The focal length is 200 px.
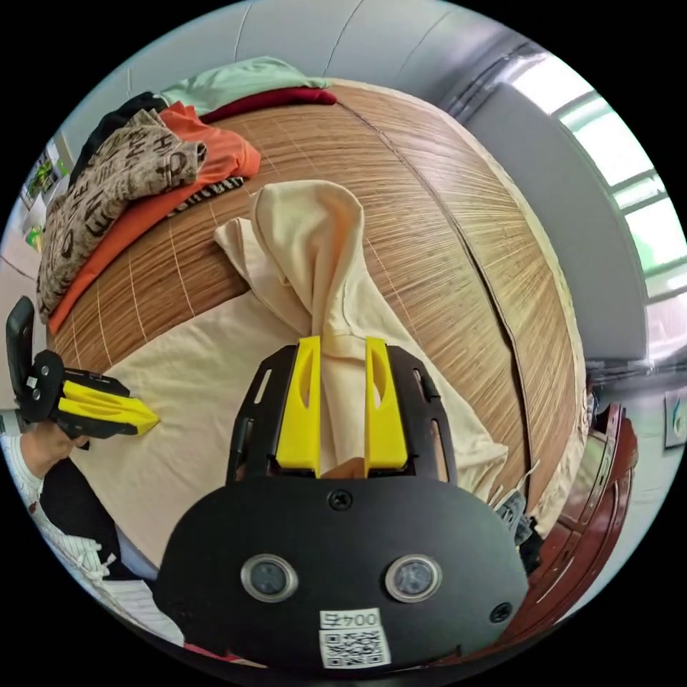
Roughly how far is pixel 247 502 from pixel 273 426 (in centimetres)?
3.0

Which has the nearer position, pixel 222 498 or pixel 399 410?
pixel 222 498

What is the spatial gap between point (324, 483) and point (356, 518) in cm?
1.3

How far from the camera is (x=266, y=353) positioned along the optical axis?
193 mm

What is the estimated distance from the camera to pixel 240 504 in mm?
41

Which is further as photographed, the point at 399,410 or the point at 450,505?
the point at 399,410

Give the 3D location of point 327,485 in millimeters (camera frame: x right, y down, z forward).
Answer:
(-5, 38, 48)

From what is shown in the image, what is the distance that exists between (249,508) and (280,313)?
0.172 meters

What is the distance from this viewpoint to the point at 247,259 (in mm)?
182

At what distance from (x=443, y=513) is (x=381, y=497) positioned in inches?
0.72

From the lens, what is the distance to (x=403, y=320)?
240mm

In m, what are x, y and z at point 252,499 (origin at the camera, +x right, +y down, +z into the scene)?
(-0.026, 0.042, 0.043)

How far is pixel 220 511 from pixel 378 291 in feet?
0.775

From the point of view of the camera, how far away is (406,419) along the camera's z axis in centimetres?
7.2

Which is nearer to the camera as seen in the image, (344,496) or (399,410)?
(344,496)

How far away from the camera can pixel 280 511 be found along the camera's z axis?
41 mm

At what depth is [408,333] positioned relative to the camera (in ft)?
0.763

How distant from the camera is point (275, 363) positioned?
0.096m

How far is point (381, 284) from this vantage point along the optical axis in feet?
0.771

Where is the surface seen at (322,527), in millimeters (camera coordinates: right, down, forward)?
(-6, 45, 38)
